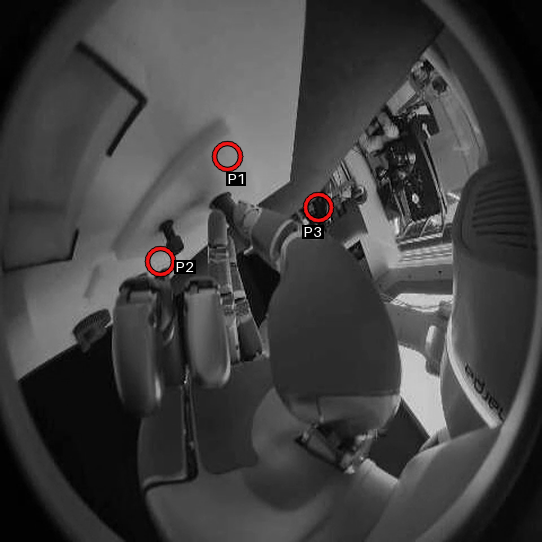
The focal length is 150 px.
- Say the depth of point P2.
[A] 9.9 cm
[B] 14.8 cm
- [B] 14.8 cm
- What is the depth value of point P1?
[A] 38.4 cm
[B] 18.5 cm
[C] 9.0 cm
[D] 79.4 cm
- [C] 9.0 cm
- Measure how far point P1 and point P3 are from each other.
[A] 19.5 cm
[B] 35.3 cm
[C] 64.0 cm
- [C] 64.0 cm
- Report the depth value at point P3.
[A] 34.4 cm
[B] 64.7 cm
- [B] 64.7 cm
